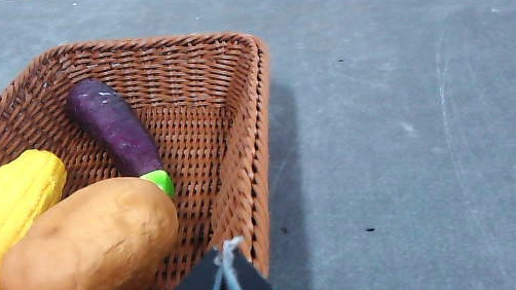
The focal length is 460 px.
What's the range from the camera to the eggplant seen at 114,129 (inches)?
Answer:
12.3 in
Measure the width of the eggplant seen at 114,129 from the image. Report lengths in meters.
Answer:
0.028 m
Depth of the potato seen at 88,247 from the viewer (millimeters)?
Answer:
206 mm
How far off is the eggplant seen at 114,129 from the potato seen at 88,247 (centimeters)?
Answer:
12.3 cm
